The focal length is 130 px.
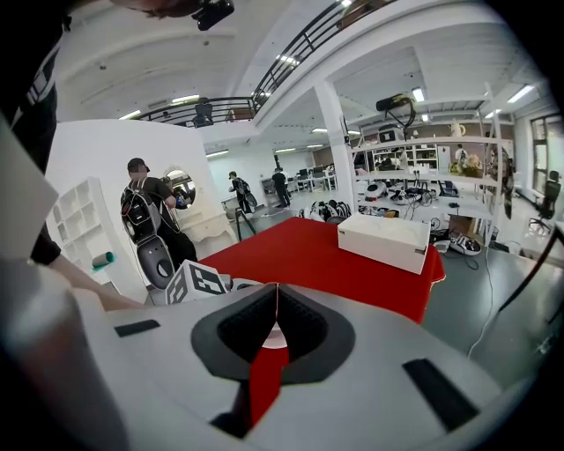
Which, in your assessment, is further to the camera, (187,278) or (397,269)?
(397,269)

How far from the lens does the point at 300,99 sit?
6.620ft

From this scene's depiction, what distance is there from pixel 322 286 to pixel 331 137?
2243 millimetres

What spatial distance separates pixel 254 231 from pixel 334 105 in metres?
2.532

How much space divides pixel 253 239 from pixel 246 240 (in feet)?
0.131

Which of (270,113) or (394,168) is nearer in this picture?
(270,113)

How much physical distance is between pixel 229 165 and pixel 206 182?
2.977 metres

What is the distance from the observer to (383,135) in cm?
139.0

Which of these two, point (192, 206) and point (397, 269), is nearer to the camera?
point (397, 269)

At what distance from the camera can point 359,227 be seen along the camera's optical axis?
0.355 m

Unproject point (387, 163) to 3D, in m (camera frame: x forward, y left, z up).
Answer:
(3.341, -3.343, 1.828)

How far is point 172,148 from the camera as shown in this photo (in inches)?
56.69

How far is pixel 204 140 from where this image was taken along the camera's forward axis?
2795 millimetres

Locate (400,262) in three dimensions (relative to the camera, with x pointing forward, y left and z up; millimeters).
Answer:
(248, -285, -96)

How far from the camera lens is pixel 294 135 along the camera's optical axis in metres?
4.611

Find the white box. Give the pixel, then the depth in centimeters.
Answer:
(384, 243), 27.5 centimeters

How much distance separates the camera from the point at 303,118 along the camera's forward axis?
3437 millimetres

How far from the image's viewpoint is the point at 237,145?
4.290 meters
